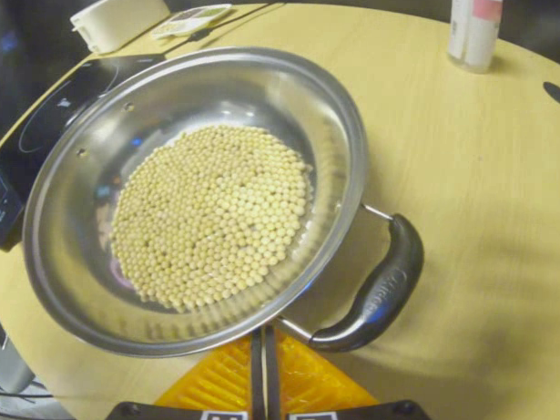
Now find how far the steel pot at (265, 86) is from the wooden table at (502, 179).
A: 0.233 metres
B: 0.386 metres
A
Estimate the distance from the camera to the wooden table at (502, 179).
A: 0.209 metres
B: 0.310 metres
A
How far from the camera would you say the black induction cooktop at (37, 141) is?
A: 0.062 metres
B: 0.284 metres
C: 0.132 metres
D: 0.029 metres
B
